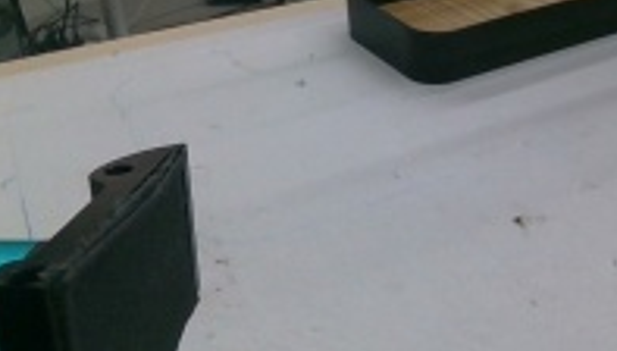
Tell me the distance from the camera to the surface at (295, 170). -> about 12.1 inches
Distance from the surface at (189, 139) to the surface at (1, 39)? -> about 58.7 inches
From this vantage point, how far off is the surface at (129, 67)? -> about 16.1 inches
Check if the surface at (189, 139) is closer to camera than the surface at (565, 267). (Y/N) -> N
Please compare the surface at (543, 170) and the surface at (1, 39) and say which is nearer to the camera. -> the surface at (543, 170)
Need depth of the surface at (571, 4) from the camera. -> about 14.8 inches
